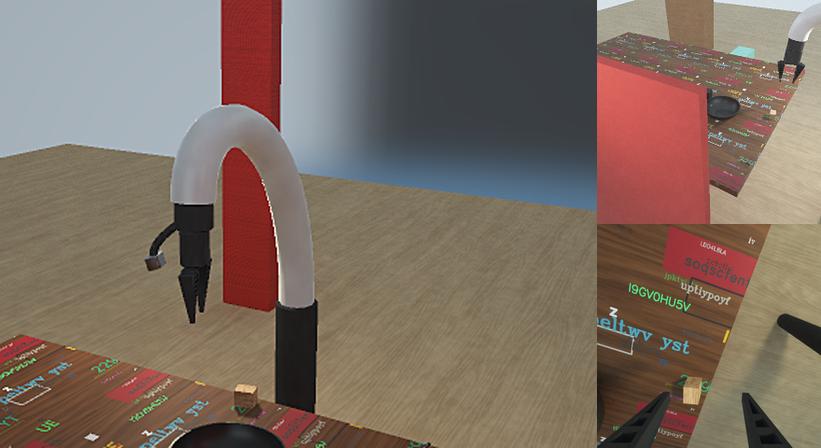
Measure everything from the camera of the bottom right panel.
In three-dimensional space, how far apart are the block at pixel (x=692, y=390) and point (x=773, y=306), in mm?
Approx. 761 millimeters.
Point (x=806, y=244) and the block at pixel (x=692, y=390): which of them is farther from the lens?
Point (x=806, y=244).
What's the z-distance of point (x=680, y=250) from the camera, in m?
Approx. 0.184 meters.
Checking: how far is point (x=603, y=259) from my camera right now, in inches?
Approx. 7.9 inches.
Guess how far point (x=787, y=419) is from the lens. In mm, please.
Approx. 1053 millimeters.
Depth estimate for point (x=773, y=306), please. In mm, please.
Approx. 798 millimeters.
